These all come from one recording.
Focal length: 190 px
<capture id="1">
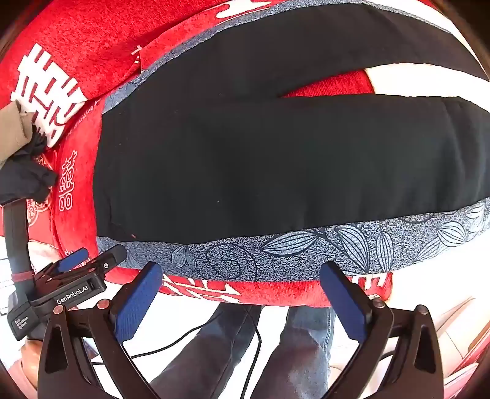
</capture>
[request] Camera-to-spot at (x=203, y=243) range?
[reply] 0.187 m.
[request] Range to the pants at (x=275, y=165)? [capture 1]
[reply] 0.152 m.
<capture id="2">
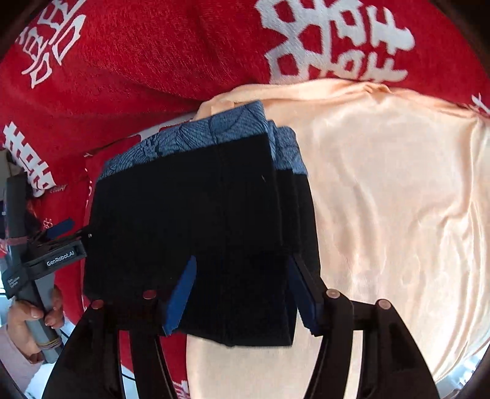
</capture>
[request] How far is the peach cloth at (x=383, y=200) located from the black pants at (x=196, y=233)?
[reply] 0.183 m.
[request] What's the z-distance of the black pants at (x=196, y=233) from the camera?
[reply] 0.138 m.
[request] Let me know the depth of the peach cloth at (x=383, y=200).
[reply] 0.156 m.
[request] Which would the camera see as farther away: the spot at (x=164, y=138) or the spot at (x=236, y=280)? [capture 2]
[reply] The spot at (x=164, y=138).
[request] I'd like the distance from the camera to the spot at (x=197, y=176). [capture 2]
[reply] 0.145 m.
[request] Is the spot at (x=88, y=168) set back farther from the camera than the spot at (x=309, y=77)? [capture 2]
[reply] Yes.
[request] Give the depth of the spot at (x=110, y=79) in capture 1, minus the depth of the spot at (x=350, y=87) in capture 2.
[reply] 0.129 m.
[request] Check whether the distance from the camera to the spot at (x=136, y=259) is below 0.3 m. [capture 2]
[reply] Yes.
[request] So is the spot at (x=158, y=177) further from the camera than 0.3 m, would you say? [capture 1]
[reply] No.
